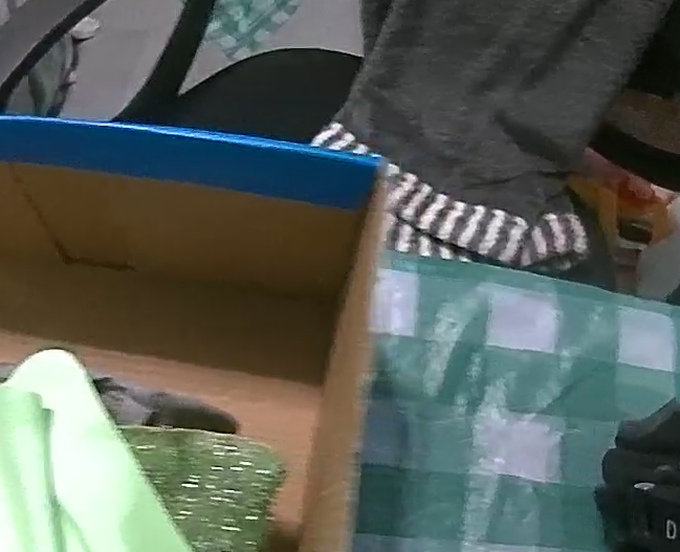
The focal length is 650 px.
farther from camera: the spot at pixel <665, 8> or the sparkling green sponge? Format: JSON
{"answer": "spot at pixel <665, 8>"}

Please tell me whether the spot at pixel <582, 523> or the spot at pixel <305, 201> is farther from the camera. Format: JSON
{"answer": "spot at pixel <582, 523>"}

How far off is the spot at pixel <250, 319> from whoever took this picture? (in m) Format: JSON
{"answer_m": 0.275}

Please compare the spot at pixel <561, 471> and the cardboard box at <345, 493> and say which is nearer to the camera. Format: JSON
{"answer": "cardboard box at <345, 493>"}

